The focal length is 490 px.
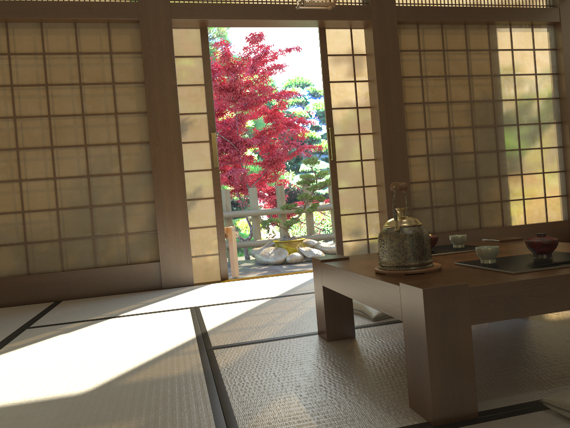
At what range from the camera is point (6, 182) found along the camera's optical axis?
3.89 metres

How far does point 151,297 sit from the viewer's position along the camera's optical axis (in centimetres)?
366

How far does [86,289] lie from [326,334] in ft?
8.49

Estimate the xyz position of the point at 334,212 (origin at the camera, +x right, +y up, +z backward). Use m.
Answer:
(0.46, 0.02, -4.61)

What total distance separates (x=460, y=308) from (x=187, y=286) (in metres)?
3.09

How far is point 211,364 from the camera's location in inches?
75.3

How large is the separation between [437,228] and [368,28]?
6.52 feet

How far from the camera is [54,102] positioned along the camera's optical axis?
3.98 metres

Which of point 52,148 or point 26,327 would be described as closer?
point 26,327

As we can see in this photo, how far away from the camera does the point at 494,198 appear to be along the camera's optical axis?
16.0 feet

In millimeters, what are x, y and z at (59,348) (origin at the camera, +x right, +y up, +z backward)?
(-1082, -643, -2373)

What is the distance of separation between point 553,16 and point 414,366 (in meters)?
4.93

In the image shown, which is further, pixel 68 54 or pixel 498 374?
pixel 68 54

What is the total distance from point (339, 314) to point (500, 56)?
12.9 ft

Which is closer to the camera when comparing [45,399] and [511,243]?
[45,399]

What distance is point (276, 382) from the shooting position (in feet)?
5.46

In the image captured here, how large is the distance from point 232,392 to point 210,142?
3.05 metres

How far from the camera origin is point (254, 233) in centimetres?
706

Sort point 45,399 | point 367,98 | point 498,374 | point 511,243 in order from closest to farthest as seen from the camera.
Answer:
point 498,374
point 45,399
point 511,243
point 367,98

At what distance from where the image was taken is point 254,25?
14.4ft

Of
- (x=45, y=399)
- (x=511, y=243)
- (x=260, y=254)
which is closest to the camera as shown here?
(x=45, y=399)

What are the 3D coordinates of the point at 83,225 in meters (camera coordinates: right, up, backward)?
(-1.64, -0.10, -4.02)

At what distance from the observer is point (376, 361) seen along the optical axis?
1.79m
